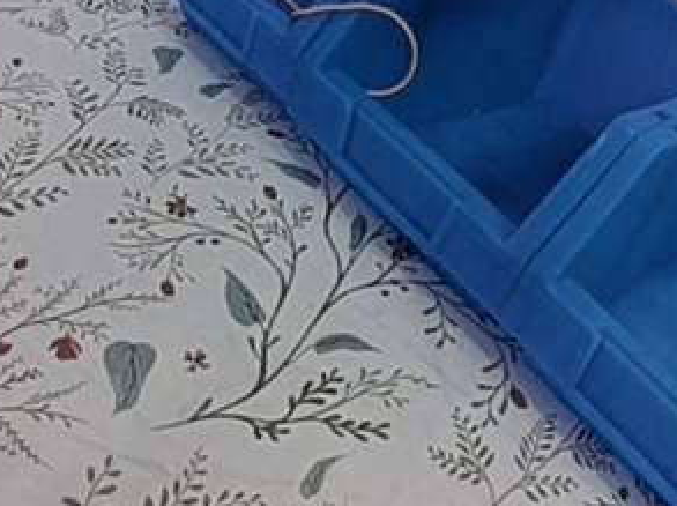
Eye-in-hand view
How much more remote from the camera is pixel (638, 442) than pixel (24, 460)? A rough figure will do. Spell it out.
four centimetres
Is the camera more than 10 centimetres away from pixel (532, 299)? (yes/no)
yes
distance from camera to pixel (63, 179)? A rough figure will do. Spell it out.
thirty-four centimetres
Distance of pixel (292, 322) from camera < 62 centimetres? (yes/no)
yes
